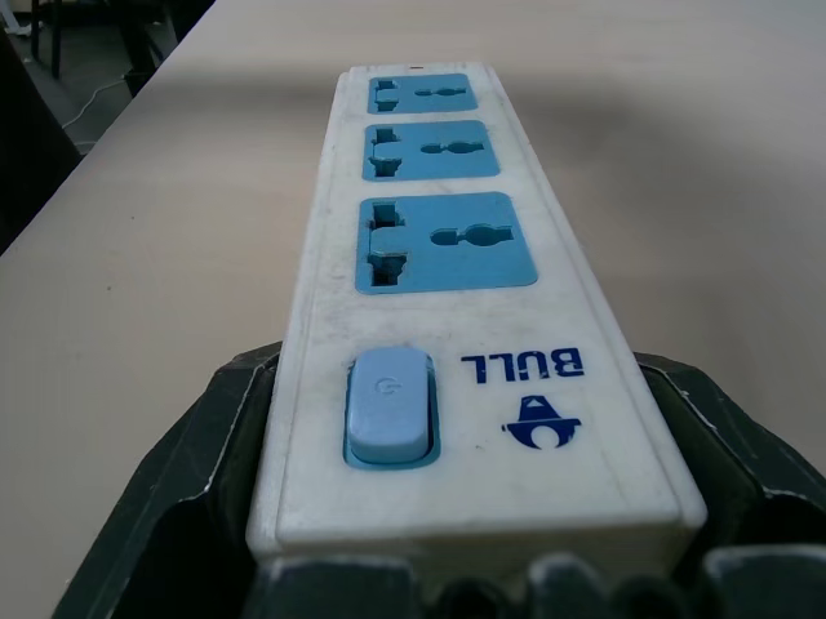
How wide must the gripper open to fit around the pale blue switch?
10 millimetres.
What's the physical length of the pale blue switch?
16 millimetres.
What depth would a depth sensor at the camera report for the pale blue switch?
65 millimetres.
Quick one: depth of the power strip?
67 millimetres.
